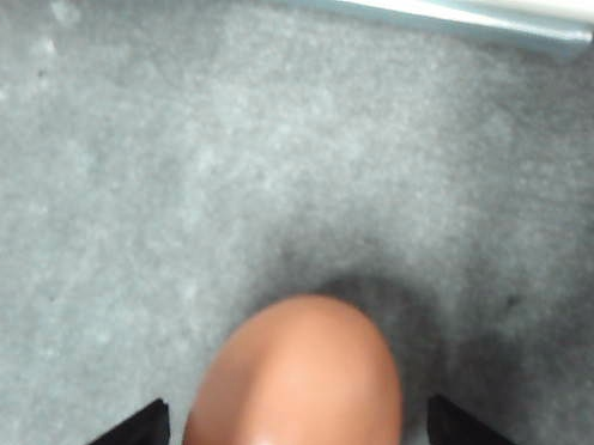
Find the distance between the egg located at (294, 430) and the camera. Answer in a sentence. Measured from the camera, the egg located at (294, 430) is 9.9cm away.
